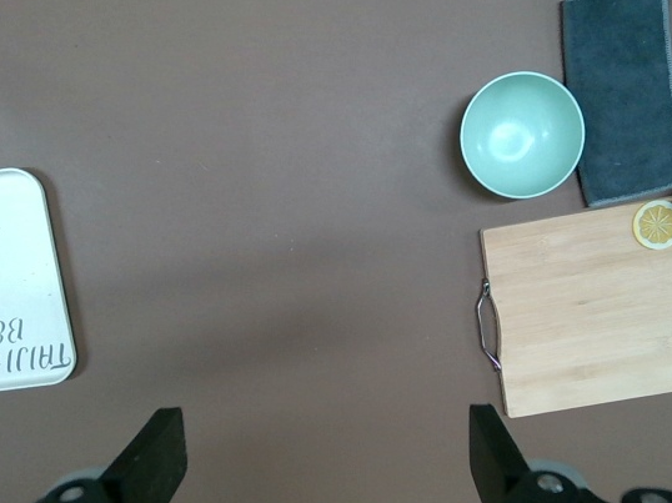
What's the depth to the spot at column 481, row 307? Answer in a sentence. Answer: From the viewpoint of this photo, the spot at column 481, row 307 is 579 millimeters away.
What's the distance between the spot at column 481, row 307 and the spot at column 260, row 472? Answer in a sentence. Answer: The 3D distance between the spot at column 481, row 307 and the spot at column 260, row 472 comes to 349 millimeters.
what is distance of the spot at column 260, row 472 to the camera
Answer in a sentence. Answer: The spot at column 260, row 472 sits 627 millimeters from the camera.
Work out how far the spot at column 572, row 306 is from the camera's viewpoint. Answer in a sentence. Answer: The picture puts the spot at column 572, row 306 at a depth of 565 millimeters.
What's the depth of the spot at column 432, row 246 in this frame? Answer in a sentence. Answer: The scene depth at the spot at column 432, row 246 is 576 millimeters.
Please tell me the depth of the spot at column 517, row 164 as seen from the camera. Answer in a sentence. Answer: Looking through the camera, the spot at column 517, row 164 is about 547 millimeters away.
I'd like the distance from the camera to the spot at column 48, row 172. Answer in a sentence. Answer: The range from the camera to the spot at column 48, row 172 is 587 millimeters.
